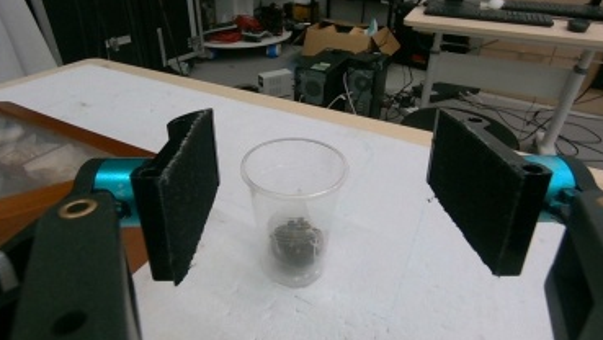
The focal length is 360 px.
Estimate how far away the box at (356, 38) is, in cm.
279.0
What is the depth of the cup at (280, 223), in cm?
26.7
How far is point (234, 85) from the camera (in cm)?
239.9
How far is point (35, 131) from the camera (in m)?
0.343
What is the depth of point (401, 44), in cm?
287.4
